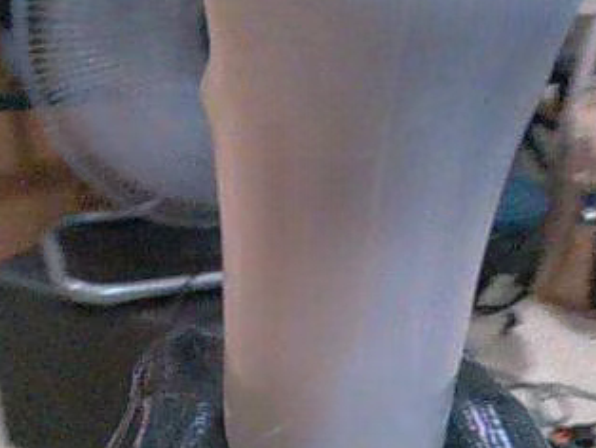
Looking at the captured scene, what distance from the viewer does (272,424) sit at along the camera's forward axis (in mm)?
63

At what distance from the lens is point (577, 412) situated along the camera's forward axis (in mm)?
1251

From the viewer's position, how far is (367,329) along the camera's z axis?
58 millimetres

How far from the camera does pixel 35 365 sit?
0.961 meters

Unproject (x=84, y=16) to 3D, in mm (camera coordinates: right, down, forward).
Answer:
(-213, -206, 782)

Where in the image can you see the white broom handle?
[336,226]

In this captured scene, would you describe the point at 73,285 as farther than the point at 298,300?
Yes

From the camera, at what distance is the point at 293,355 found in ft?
0.197

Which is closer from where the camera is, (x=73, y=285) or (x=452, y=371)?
(x=452, y=371)

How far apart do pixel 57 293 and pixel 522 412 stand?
86.9 cm

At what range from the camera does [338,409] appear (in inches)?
2.41

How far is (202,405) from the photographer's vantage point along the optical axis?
0.072 meters

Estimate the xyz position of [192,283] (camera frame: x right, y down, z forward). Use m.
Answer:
(-0.124, 0.071, 0.907)

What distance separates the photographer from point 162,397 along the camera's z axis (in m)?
0.074

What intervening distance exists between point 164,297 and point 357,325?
33.91 inches

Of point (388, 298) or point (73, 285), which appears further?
point (73, 285)

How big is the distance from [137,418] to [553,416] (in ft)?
4.146
